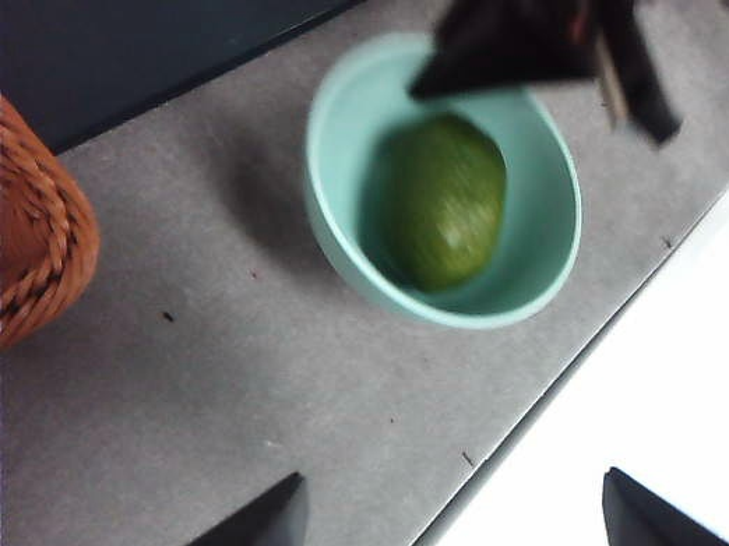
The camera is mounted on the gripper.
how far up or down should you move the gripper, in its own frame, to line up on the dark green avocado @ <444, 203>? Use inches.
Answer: 1.1 inches up
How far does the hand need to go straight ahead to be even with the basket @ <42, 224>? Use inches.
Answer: 4.4 inches
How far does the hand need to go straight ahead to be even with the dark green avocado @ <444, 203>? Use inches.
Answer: 6.7 inches
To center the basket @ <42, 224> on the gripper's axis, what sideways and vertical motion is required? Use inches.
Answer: 5.6 inches to the left and 1.2 inches up
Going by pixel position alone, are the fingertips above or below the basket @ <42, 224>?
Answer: below
